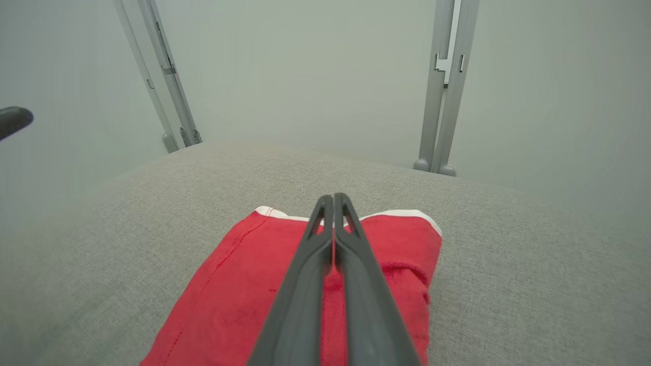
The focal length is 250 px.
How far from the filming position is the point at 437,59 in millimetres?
567

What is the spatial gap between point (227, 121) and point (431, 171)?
80.7 centimetres

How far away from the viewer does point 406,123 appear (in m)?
0.671

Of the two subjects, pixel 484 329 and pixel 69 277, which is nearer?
pixel 484 329

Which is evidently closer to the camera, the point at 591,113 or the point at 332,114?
the point at 591,113

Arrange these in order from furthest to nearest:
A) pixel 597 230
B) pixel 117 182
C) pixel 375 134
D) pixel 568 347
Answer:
pixel 375 134 → pixel 117 182 → pixel 597 230 → pixel 568 347

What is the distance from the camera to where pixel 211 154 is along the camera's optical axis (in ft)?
1.669

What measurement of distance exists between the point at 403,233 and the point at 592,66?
1.862 feet

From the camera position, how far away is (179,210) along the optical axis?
13.08 inches

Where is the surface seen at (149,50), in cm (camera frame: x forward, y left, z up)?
(95.7, 68.7, 51.6)

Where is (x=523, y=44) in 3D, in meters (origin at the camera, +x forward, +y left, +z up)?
(0.471, -0.387, 0.268)

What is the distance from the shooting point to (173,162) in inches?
19.29

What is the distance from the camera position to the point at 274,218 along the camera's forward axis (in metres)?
0.237

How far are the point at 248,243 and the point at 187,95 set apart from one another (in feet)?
3.644

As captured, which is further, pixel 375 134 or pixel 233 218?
pixel 375 134

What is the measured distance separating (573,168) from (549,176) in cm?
4.5

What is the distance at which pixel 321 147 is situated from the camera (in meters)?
0.846

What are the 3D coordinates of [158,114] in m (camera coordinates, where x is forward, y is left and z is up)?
(1.038, 0.697, 0.283)

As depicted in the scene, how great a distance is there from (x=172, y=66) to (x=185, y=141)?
321mm

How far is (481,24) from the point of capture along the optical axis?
491mm

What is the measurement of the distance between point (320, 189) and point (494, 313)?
0.228 metres

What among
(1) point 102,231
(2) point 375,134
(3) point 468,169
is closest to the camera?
(1) point 102,231

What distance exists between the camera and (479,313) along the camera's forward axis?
0.602 feet
